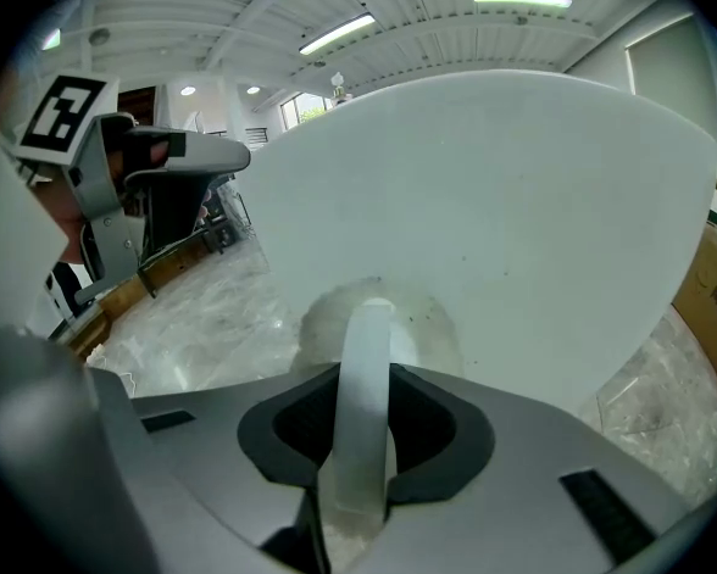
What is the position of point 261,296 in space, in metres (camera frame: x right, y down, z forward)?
(-0.529, 0.058, 0.946)

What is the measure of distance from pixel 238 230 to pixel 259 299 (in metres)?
2.040

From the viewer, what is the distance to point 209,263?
1.777 m

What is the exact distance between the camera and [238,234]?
239.4cm

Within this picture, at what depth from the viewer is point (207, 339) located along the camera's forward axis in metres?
0.731

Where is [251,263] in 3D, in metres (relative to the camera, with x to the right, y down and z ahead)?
(-0.901, -0.184, 1.427)

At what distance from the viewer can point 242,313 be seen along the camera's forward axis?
2.795ft

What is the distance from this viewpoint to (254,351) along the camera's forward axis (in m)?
0.638

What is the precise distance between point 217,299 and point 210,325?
286 mm

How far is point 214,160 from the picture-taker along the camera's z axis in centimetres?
10.9

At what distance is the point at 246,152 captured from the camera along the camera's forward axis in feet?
0.443

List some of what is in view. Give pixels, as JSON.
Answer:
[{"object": "handle", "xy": [365, 372]}, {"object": "bathtub wall", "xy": [513, 213]}]

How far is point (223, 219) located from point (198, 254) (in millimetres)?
663

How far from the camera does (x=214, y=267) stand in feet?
5.281
